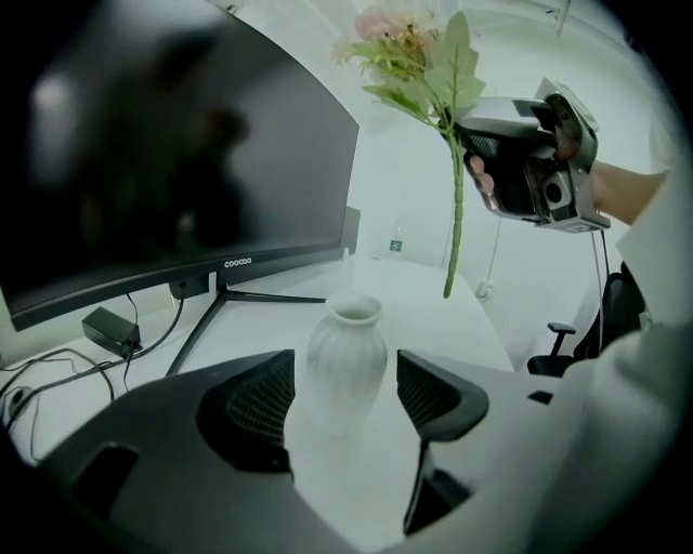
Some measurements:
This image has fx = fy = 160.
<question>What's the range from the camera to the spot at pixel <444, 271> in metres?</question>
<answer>0.763 metres</answer>
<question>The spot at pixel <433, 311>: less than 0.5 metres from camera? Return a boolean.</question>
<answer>true</answer>
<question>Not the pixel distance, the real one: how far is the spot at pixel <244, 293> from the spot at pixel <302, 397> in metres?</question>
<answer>0.213 metres</answer>
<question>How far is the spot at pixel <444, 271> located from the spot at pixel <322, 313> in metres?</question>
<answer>0.733 metres</answer>
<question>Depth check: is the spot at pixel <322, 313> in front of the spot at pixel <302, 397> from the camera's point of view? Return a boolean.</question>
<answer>false</answer>
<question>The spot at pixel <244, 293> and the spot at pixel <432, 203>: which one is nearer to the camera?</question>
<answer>the spot at pixel <244, 293></answer>
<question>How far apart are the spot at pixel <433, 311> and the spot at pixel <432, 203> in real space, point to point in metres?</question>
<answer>0.846 metres</answer>
